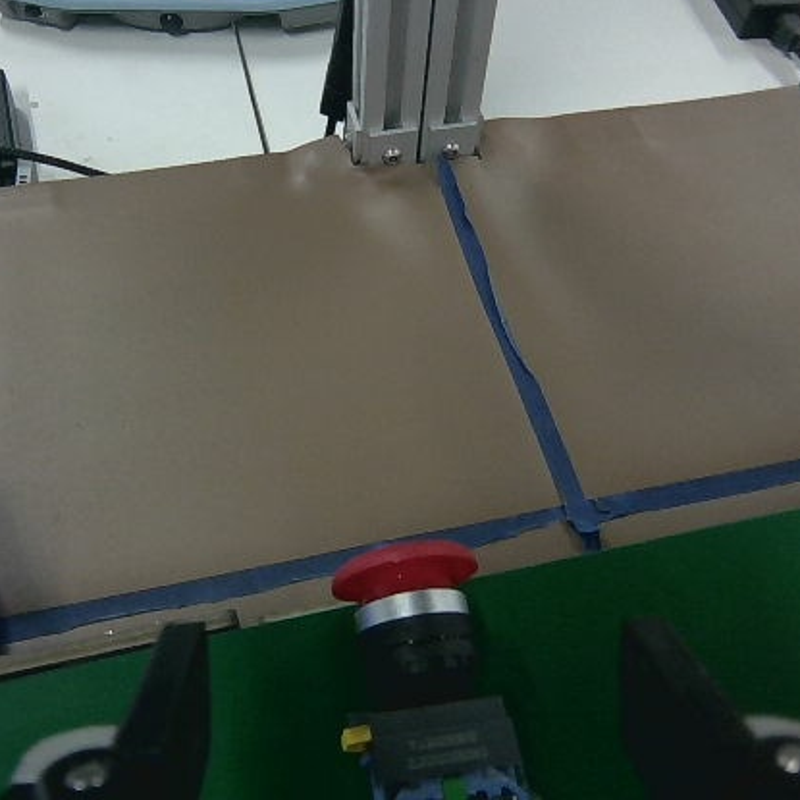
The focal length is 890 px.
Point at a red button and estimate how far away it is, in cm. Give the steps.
Pixel: (407, 579)
Edge pixels: (332, 582), (474, 556)
Apparent span = √((474 − 332)² + (582 − 556)²) = 144 px
Actual span ≈ 4.2 cm
Distance = focal length × actual span / apparent span = 890 × 4.2 / 144 = 26.0 cm
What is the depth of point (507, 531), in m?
0.34
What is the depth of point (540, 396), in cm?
38.3
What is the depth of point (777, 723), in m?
0.23
